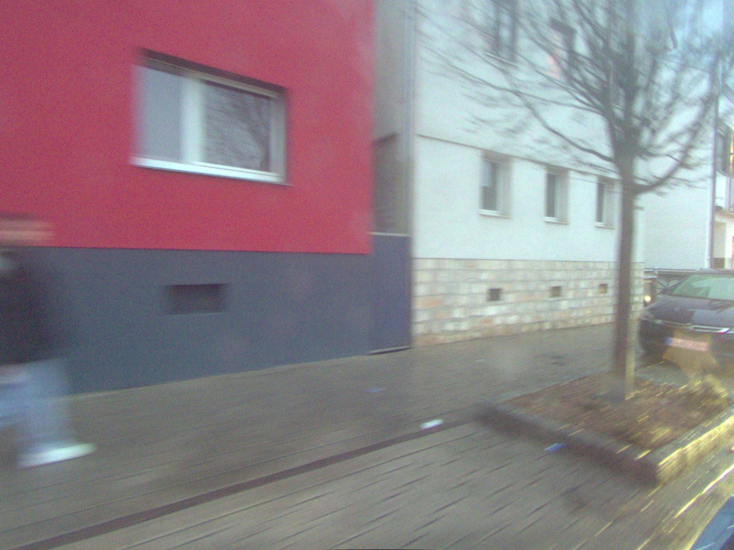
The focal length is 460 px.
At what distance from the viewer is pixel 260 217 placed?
224 inches

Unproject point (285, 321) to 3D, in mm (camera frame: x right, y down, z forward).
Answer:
(-1072, 589, 6000)

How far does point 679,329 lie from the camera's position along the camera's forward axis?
6476mm

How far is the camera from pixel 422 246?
750 centimetres

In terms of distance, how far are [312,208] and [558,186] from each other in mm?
6322

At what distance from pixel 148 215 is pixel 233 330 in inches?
62.1

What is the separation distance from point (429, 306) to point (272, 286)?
288 centimetres

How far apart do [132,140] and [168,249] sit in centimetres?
112

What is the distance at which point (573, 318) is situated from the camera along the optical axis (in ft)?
32.5

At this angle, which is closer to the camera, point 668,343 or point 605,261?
point 668,343

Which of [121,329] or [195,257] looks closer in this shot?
[121,329]

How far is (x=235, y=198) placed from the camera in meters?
5.49

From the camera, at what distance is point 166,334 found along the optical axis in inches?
200

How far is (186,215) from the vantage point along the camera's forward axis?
17.0 ft

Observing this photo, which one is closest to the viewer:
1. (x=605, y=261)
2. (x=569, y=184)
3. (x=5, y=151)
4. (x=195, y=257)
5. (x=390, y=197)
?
(x=5, y=151)

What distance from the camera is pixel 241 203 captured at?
5541mm

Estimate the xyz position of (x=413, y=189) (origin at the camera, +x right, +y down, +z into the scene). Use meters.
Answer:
(0.76, -1.36, 7.44)

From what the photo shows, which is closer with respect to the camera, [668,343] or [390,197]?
[668,343]

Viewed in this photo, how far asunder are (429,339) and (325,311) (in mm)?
2120

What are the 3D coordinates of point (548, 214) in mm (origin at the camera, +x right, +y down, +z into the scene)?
(3924, -1267, 9721)

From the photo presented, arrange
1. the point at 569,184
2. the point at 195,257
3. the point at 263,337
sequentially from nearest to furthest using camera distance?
the point at 195,257 → the point at 263,337 → the point at 569,184

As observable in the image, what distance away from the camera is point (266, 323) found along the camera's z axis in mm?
5801

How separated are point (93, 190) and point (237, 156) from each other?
6.08 ft
